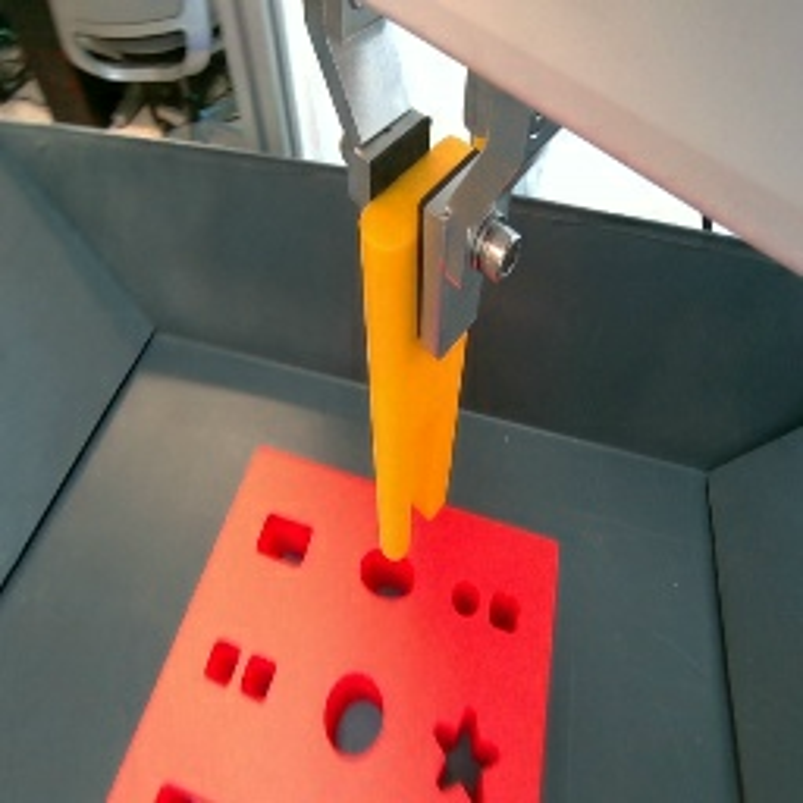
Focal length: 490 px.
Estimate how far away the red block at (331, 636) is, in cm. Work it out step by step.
True size ~ 23.3 cm
Edges: (183, 625), (549, 653)
Size in the image = sqrt((549 - 183)**2 + (653 - 625)**2) = 367 px
Distance = focal length * true size / size in the image = 490 * 23.3 / 367 = 31.1 cm
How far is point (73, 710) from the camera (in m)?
0.339
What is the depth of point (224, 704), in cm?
29.2
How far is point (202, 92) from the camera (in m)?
1.789
